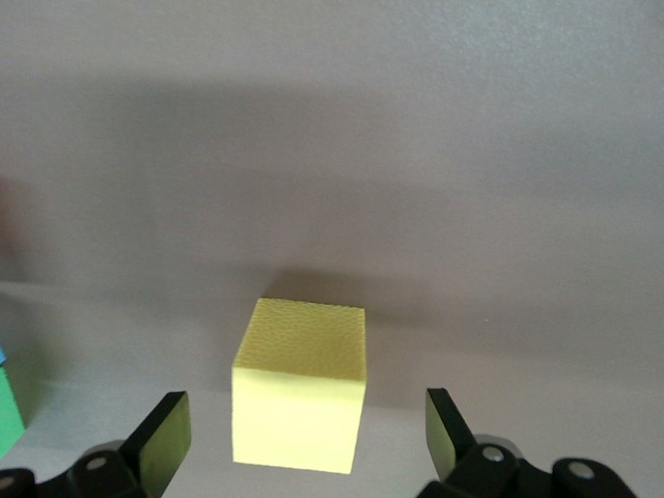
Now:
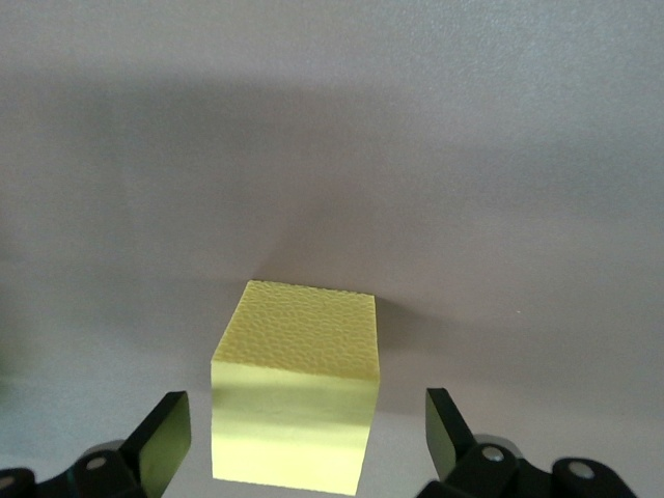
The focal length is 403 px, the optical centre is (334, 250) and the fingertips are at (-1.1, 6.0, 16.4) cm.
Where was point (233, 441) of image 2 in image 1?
[251, 431]
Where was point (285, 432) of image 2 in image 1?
[292, 423]
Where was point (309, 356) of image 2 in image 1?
[310, 362]
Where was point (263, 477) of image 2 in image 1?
[274, 460]
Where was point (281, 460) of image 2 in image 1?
[289, 446]
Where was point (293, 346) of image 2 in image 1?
[296, 353]
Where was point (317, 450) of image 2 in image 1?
[318, 438]
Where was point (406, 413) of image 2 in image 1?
[399, 407]
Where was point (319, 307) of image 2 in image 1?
[317, 320]
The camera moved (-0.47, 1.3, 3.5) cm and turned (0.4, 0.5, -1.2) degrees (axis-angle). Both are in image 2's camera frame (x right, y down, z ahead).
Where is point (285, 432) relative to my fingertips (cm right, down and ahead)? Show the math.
Match in image 1: (292, 423)
Lens distortion: small
Corrected for the turn = (292, 423) rotated by (-0.4, -0.5, 1.2) degrees = (285, 426)
Shift in y = 426 - 432 = -6 px, too small to triangulate
Depth by eye ~ 14.5 cm
Right of the camera = (x - centre x) * depth / focal length = (285 - 334) * 14.5 / 403 = -1.8 cm
Down from the camera = (y - centre y) * depth / focal length = (432 - 250) * 14.5 / 403 = 6.5 cm
From the fingertips = (right, down, depth) - fingertips = (-1.8, 6.5, 14.5) - (-1.1, 6.0, 16.4) = (-0.7, 0.5, -1.9) cm
Between the fingers? yes
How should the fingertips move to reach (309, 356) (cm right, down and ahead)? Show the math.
Match in image 1: (310, 362)
Lens distortion: small
Corrected for the turn = (310, 362) rotated by (-0.4, -0.5, 1.2) degrees = (304, 365)
Shift in y = 365 - 356 = 9 px, too small to triangulate
Depth by eye ~ 14.3 cm
Right of the camera = (x - centre x) * depth / focal length = (309 - 334) * 14.3 / 403 = -0.9 cm
Down from the camera = (y - centre y) * depth / focal length = (356 - 250) * 14.3 / 403 = 3.8 cm
From the fingertips = (right, down, depth) - fingertips = (-0.9, 3.8, 14.3) - (-1.1, 6.0, 16.4) = (0.2, -2.2, -2.1) cm
Between the fingers? no
